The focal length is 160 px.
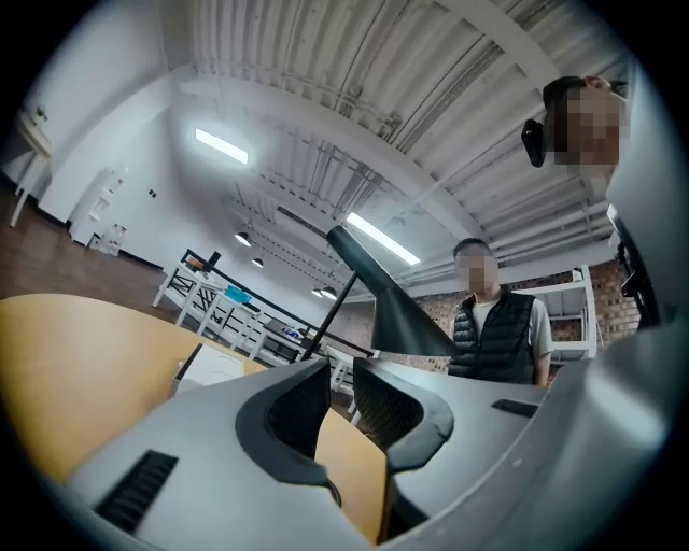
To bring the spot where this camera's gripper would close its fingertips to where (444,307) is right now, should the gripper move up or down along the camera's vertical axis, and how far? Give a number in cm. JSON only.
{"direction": "down", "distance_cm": 44.5}

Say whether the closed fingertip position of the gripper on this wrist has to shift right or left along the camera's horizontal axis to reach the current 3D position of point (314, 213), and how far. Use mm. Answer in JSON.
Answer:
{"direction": "left", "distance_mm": 481}

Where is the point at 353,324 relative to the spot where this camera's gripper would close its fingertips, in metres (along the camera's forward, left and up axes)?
(4.502, -0.402, -1.391)

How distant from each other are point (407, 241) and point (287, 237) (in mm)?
3135

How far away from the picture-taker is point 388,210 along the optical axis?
7.593 feet

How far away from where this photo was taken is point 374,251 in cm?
330.9

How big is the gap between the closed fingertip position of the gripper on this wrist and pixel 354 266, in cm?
19.7

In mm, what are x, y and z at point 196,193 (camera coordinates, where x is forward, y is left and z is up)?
(2862, 3370, 1934)

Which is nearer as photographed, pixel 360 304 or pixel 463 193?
pixel 463 193

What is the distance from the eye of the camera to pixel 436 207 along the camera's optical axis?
1.53 m

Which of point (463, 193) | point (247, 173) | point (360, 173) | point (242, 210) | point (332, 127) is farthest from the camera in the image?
point (242, 210)

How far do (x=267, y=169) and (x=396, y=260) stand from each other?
10.189 feet

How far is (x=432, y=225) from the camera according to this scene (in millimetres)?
2137

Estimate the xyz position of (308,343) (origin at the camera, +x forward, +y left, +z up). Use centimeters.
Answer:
(173.0, 34.8, -77.4)

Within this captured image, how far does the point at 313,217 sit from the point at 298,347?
230.5 cm

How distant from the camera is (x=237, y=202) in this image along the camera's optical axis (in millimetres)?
4096

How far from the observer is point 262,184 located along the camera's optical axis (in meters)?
2.79

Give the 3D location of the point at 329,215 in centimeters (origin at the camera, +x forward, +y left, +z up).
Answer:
(306.4, 18.6, 115.6)

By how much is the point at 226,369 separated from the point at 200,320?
2.77 meters

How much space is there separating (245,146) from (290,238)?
98.47 inches

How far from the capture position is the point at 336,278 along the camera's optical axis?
495.4 cm

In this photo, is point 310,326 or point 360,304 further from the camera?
point 360,304

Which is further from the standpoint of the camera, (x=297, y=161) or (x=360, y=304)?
(x=360, y=304)

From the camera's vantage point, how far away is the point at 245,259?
181.73 inches

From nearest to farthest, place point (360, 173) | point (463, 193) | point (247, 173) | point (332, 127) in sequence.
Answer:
1. point (332, 127)
2. point (463, 193)
3. point (360, 173)
4. point (247, 173)

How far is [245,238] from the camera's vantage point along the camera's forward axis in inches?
151.76

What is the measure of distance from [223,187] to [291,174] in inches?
105.71
